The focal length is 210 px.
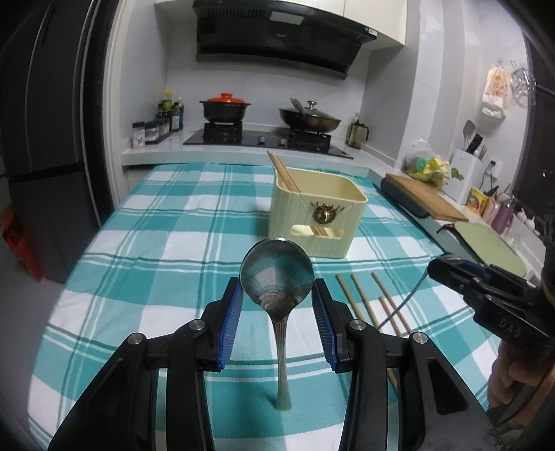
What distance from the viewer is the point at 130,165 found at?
2.166 feet

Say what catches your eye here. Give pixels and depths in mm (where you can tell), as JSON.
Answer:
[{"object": "teal checked tablecloth", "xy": [167, 243], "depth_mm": 361}, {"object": "cream utensil holder", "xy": [312, 222], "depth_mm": 349}, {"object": "steel spoon", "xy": [278, 274]}]

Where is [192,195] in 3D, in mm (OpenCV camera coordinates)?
(-216, -88, 525)

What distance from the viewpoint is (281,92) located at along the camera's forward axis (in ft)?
3.591

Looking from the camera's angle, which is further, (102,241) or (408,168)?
(408,168)

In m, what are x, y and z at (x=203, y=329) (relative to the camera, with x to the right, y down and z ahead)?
(-0.028, 0.038, 0.073)

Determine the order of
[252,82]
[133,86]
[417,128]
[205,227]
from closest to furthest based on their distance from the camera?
[205,227]
[133,86]
[417,128]
[252,82]

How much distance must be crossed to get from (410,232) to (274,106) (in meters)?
1.047

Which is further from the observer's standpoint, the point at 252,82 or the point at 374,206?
the point at 252,82

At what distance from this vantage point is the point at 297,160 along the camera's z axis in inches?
30.51

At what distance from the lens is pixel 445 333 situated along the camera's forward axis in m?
0.251

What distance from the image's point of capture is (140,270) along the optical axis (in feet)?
0.974

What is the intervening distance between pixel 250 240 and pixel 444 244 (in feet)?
1.679

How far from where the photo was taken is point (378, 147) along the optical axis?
1.069m

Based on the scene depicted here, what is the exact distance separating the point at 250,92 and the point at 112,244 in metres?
1.133

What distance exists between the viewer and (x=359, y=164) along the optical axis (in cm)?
85.0

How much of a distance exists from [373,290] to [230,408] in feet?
0.951

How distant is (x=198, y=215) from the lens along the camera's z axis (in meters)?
0.453
